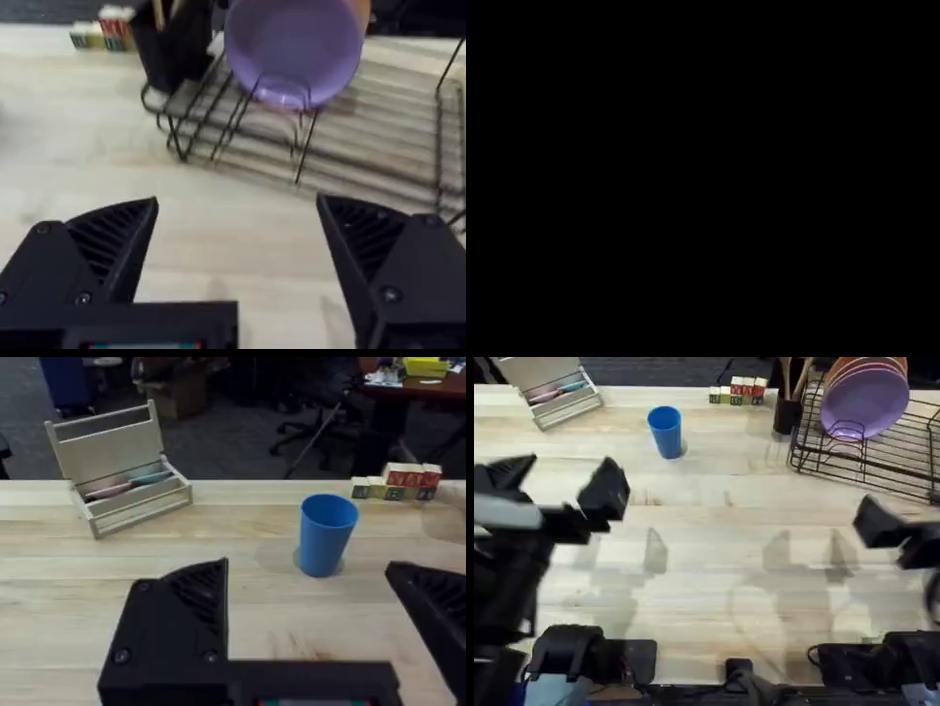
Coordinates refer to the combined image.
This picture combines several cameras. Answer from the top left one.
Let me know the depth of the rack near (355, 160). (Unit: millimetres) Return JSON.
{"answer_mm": 467}
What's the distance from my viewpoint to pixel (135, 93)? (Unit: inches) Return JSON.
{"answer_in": 21.5}
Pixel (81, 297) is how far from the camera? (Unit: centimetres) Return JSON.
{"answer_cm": 11.4}
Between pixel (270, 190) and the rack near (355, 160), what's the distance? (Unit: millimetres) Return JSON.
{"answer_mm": 123}
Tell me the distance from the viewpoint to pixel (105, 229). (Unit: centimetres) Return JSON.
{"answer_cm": 15.4}
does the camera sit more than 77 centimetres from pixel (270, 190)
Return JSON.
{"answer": false}
